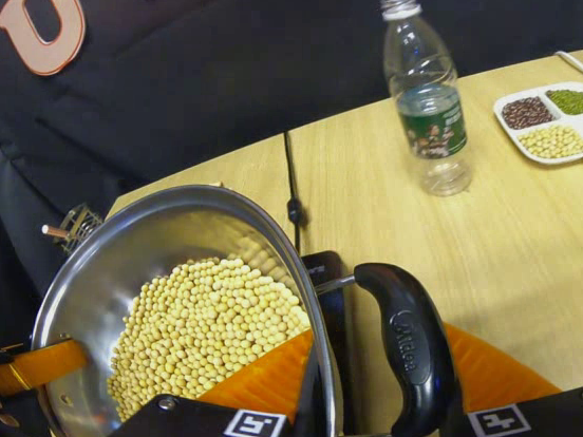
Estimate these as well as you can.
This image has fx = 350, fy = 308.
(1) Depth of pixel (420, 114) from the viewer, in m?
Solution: It's roughly 0.26 m from the lens.
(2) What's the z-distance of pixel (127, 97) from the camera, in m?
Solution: 0.56 m.
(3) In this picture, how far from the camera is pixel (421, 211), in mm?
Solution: Pixel (421, 211) sits about 335 mm away.
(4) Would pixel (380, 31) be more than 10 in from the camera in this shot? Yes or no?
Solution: yes
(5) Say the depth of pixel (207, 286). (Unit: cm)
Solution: About 23 cm from the camera.
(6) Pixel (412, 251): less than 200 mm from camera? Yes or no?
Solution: no
